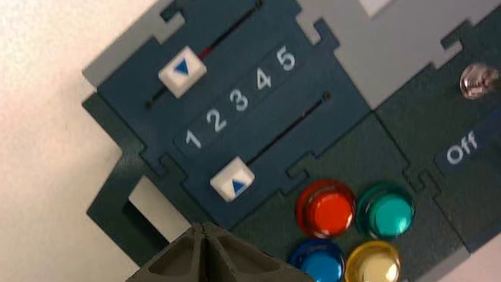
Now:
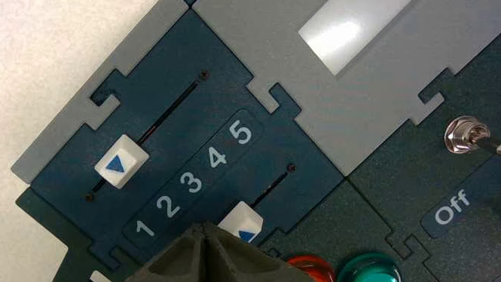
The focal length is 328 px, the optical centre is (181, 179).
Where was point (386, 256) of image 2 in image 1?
[401, 188]
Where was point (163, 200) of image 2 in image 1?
[213, 115]
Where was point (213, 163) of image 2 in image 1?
[259, 85]
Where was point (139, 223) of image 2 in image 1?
[189, 134]
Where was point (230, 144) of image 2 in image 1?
[276, 69]
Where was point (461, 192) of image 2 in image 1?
[471, 134]
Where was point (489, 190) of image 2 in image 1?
[495, 135]
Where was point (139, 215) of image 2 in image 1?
[190, 126]
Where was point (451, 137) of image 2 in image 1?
[466, 82]
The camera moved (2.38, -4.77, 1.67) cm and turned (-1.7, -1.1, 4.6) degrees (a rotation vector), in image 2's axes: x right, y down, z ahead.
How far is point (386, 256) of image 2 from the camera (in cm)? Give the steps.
Same point in image 1: (401, 188)
Lens distortion: small
With the camera's turn undone = (401, 188) rotated by (1.7, 1.1, -4.6) degrees = (410, 160)
Shift in y = 160 - 256 = -96 px
Pixels from centre = 160 - 179 = -19 px
Depth = (focal length * move down - pixels from centre * move ahead) / shift = (328 * (-4.77) - (-19) * 1.67) / (-96) = (-1564.56 - (-31.73)) / (-96) = -1532.83 / (-96) = 16.0 cm
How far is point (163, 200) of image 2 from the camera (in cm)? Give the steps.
Same point in image 1: (213, 115)
Lens distortion: small
With the camera's turn undone = (213, 115) rotated by (1.7, 1.1, -4.6) degrees = (214, 102)
Shift in y = 102 - 200 = -98 px
Pixels from centre = 102 - 179 = -77 px
Depth = (focal length * move down - pixels from centre * move ahead) / shift = (328 * (-4.77) - (-77) * 1.67) / (-98) = (-1564.56 - (-128.59)) / (-98) = -1435.97 / (-98) = 14.7 cm
